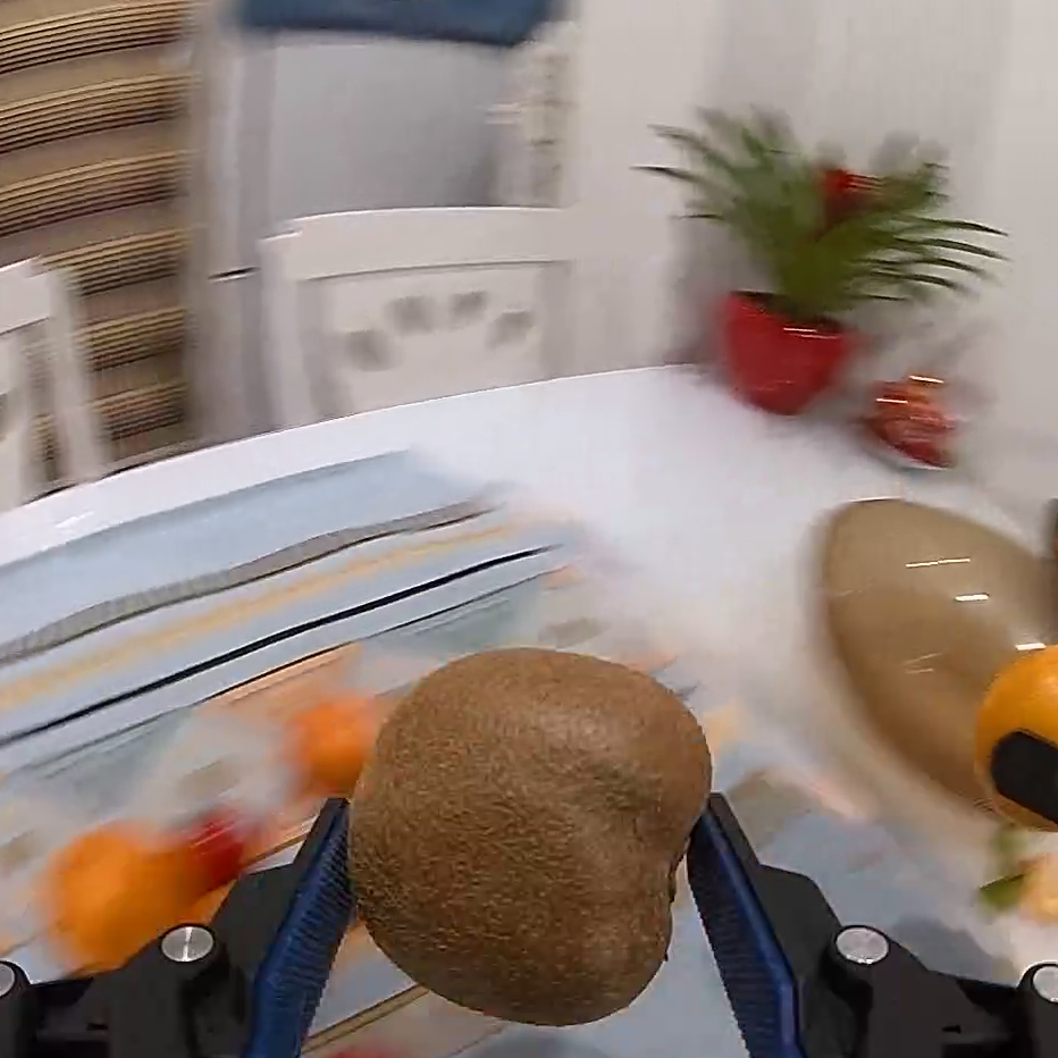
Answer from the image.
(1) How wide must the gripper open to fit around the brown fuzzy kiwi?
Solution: ~50 mm
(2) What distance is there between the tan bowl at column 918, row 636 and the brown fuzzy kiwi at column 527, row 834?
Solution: ~414 mm
